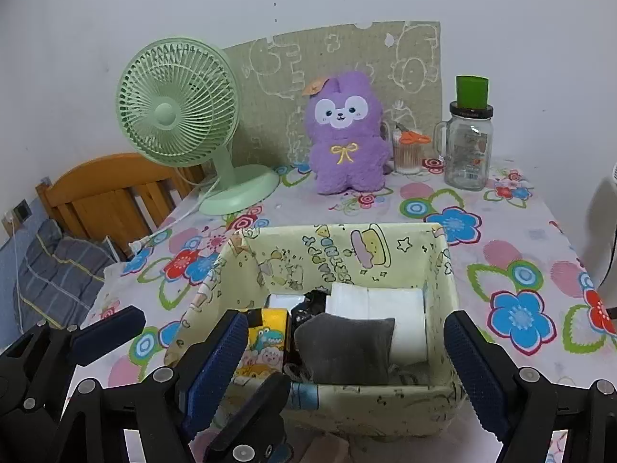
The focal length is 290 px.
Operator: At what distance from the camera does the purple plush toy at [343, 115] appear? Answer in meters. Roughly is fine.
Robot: 0.46 meters.
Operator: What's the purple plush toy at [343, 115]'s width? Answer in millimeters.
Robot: 118 millimeters.
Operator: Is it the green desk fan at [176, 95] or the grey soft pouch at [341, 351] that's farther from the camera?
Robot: The green desk fan.
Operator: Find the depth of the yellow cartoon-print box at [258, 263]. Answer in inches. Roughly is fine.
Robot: 11 inches.
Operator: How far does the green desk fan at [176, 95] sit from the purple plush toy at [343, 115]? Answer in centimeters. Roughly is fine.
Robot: 27 centimeters.
